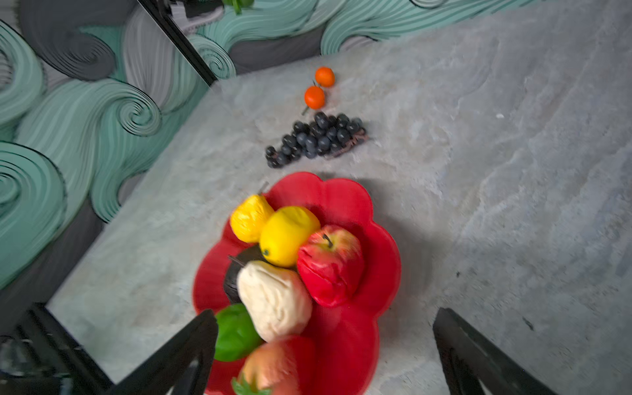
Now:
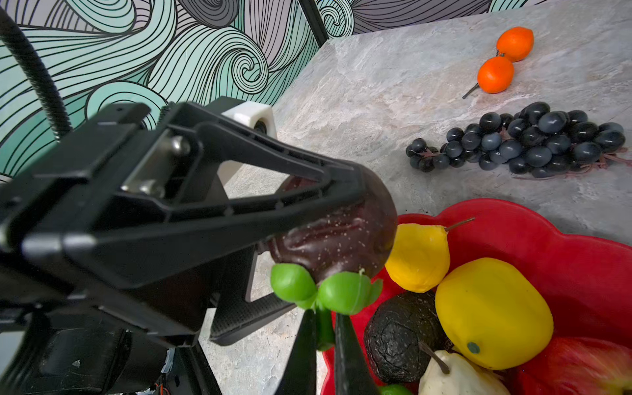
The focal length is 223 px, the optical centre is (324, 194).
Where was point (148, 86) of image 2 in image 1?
[15, 142]
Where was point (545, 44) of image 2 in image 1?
[344, 75]
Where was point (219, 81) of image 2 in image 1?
[105, 128]
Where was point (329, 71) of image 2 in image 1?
[216, 107]
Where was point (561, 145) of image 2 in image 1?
[331, 134]
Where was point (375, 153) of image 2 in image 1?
[248, 164]
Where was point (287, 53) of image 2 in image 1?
[178, 96]
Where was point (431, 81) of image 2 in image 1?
[284, 106]
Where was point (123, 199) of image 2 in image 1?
moved
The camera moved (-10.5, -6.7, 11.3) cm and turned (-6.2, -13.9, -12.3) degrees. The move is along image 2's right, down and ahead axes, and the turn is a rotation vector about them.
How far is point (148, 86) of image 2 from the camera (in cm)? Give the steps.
Same point in image 1: (15, 142)
Lens distortion: small
With the camera's turn undone = (15, 142) rotated by (6.2, 13.9, 12.3) degrees = (142, 84)
Disparity in x = 142 - 148 = -6 px, too small to triangulate
Estimated depth ≈ 47.1 cm
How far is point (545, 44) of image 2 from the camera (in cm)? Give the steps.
Same point in image 1: (344, 75)
Lens distortion: small, but non-square pixels can throw off triangulation
Estimated depth ≈ 32.0 cm
